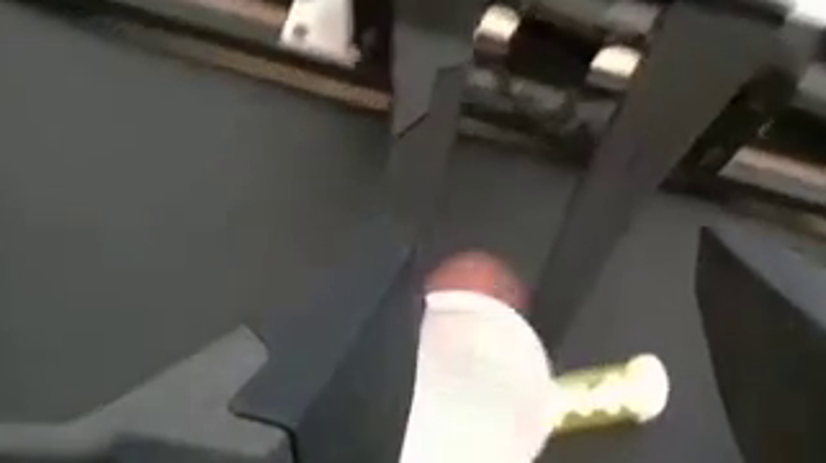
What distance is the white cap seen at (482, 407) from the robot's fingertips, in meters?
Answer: About 0.021m.
